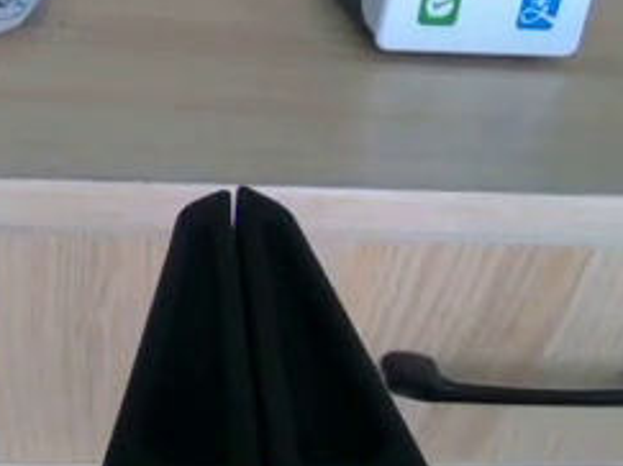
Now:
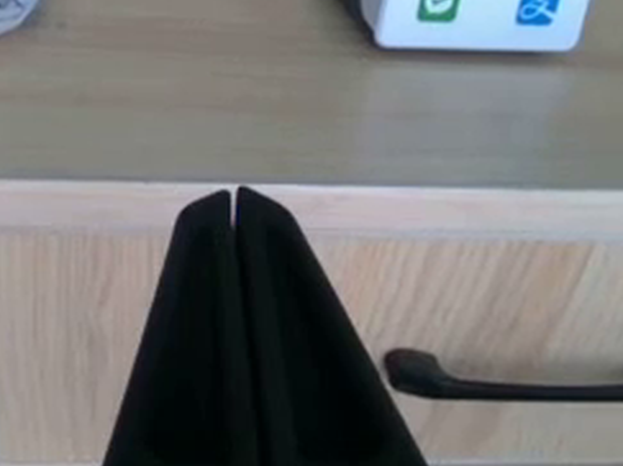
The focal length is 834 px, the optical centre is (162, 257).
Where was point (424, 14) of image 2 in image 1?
[425, 17]
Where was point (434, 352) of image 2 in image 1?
[432, 355]
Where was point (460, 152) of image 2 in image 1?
[460, 155]
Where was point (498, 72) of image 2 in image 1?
[498, 76]
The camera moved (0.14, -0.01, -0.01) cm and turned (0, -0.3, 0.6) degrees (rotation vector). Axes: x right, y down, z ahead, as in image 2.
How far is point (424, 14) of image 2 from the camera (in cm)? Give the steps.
Match in image 1: (425, 17)
Lens distortion: small
Corrected for the turn = (425, 17) rotated by (0, 0.3, -0.6) degrees = (427, 14)
Disparity in x = 427 − 424 = 3 px, too small to triangulate
Estimated depth ≈ 36.3 cm
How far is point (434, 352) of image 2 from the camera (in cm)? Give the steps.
Match in image 1: (432, 355)
Lens distortion: small
Corrected for the turn = (432, 355) rotated by (0, 0.3, -0.6) degrees = (438, 352)
Disparity in x = 438 − 434 = 4 px, too small to triangulate
Estimated depth ≈ 34.1 cm
